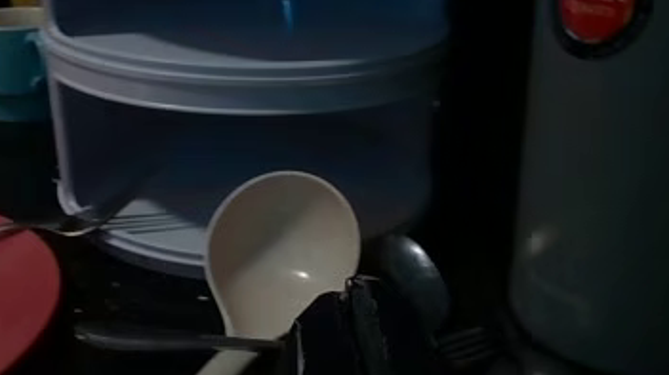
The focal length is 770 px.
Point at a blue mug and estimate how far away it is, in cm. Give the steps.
Position in the image: (6, 69)
Edges: (1, 8), (8, 120)
Span in the image = √((8 − 1)² + (120 − 8)²) = 112 px
Actual span ≈ 9.3 cm
Depth = focal length × actual span ÷ span in the image = 770 × 9.3 ÷ 112 = 63.9 cm
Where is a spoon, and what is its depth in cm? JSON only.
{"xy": [284, 231], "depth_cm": 32.1}
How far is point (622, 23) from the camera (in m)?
0.271
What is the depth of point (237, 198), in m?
0.319
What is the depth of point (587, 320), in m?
0.311
